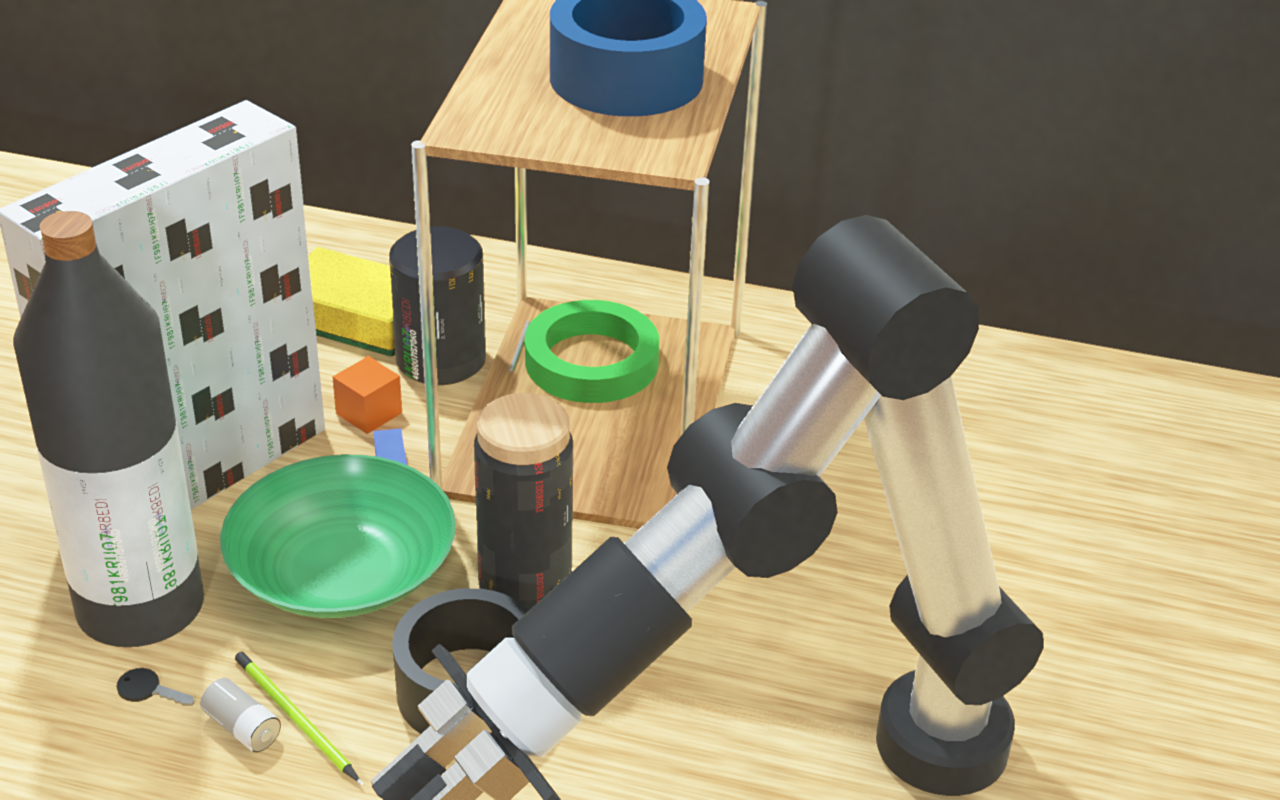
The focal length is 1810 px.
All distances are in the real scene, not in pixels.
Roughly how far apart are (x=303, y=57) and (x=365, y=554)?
638 millimetres

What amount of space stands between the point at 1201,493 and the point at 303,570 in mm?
679

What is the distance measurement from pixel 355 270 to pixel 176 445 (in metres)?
0.382

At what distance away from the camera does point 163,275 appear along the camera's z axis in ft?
3.981

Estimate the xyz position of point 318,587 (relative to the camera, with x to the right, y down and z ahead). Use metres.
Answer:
(-0.226, 0.132, 1.271)

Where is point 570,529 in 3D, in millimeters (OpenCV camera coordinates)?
(-48, 89, 1238)

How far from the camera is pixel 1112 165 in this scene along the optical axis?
1.587 metres

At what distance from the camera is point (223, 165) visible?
1.212 m

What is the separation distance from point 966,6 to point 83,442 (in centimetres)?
83.1

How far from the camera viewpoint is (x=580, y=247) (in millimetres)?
1791

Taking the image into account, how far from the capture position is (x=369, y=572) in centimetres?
128.4

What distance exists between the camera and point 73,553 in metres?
1.182

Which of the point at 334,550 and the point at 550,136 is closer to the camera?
the point at 550,136

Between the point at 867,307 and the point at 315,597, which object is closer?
the point at 867,307

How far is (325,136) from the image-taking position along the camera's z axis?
179.2 centimetres

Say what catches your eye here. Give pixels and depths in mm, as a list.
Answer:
- battery (240, 714): 1150 mm
- key (148, 687): 1193 mm

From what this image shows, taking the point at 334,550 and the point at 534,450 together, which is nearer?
the point at 534,450

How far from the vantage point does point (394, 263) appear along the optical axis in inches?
55.43
